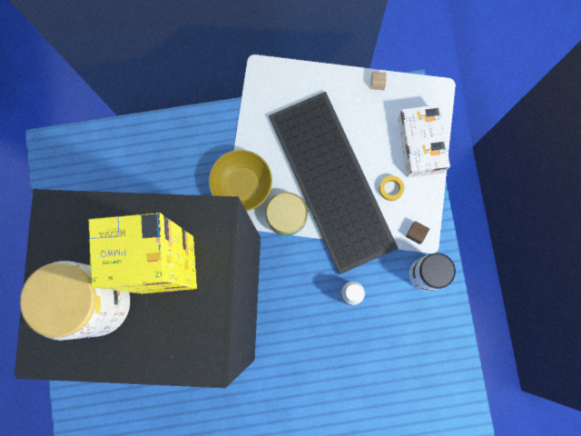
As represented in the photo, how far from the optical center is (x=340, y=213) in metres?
1.294

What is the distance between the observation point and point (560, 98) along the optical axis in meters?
1.494

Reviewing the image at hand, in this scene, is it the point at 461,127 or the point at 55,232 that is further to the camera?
the point at 461,127

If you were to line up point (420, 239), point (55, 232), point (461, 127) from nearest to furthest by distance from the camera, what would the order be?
point (55, 232), point (420, 239), point (461, 127)

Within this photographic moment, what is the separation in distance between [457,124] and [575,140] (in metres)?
0.802

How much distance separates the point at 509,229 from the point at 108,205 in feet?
4.739

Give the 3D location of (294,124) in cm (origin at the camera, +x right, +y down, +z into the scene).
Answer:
(0.8, -19.1, 132.3)

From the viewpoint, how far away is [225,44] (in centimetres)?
178.8

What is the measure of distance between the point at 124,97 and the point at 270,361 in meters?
1.143

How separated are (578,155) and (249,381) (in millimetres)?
881

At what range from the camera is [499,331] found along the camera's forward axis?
6.994ft

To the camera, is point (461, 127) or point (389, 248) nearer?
point (389, 248)

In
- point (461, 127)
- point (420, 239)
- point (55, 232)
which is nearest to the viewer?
point (55, 232)

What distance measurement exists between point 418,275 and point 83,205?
0.621 meters

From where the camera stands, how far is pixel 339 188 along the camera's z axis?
4.271 ft

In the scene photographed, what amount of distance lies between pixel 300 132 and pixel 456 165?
104.9cm

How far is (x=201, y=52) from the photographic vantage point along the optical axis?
181.1 centimetres

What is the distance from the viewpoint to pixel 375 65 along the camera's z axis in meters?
2.276

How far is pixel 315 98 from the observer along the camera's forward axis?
1.334 metres

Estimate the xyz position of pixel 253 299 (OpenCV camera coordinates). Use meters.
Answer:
(-0.068, 0.150, 1.188)

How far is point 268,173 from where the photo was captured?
129.7cm

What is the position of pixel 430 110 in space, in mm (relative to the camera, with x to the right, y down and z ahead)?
(278, -213, 1277)
